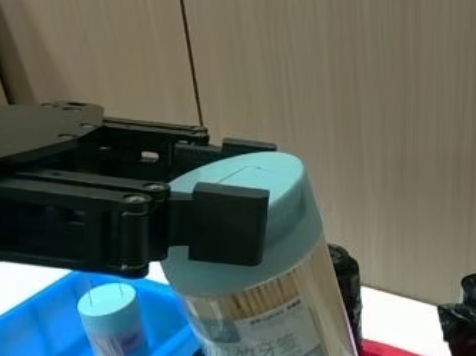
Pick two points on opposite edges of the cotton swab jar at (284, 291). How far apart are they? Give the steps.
Actual size ≈ 4.4 cm
Opposite edges: (192, 316), (335, 278)
Apparent size = √((335 - 192)² + (316 - 278)²) = 148 px
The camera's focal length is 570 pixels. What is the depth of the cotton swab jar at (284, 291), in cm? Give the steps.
Depth = focal length × actual size / apparent size = 570 × 4.4 / 148 = 16.9 cm
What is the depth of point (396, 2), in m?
0.489
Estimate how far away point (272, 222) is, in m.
0.149
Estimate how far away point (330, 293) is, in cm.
17.5
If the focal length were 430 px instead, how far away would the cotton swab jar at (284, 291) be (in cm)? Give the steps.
Depth = focal length × actual size / apparent size = 430 × 4.4 / 148 = 12.8 cm
